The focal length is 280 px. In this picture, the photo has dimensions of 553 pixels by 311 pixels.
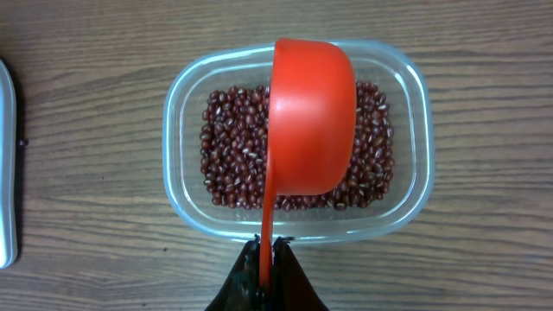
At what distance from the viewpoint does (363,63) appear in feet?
0.58

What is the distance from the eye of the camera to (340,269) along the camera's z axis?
0.22m

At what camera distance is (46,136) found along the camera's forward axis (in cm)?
26.6

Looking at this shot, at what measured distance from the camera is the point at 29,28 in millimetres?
278

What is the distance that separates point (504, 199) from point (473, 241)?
0.04m

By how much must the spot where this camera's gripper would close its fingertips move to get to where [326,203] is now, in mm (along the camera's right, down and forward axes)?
(36, -1, 100)

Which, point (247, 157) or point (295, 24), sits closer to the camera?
point (247, 157)

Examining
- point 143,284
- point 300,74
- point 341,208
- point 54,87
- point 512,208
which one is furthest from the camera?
point 54,87

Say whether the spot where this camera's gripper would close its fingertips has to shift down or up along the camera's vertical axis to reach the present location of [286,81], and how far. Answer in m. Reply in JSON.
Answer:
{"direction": "up", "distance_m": 0.059}

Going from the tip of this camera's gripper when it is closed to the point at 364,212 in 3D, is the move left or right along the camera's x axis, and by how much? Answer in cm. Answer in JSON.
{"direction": "right", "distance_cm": 6.5}

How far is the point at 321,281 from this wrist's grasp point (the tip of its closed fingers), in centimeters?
15.2

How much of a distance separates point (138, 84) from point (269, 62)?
148 millimetres

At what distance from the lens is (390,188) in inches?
8.68

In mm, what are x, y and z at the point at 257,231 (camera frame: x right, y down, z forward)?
(-10, 46, 167)

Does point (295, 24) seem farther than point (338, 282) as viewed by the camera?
Yes

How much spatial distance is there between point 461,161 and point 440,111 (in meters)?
0.04

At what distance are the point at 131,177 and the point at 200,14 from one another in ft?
0.53

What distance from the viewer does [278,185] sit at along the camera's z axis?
9.9 centimetres

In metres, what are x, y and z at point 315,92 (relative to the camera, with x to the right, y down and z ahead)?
(0.014, -0.020, 0.092)

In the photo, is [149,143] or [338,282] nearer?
[338,282]

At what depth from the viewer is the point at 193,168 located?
0.749ft

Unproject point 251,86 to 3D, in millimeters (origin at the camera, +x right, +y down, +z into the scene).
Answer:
(-17, -49, 207)

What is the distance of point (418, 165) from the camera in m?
0.16

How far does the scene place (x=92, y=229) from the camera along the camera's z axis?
0.831 feet

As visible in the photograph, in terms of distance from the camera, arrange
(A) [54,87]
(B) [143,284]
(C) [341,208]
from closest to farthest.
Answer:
(C) [341,208] < (B) [143,284] < (A) [54,87]

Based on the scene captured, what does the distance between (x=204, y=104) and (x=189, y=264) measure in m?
0.14

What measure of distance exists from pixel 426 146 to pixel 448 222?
10.0 cm
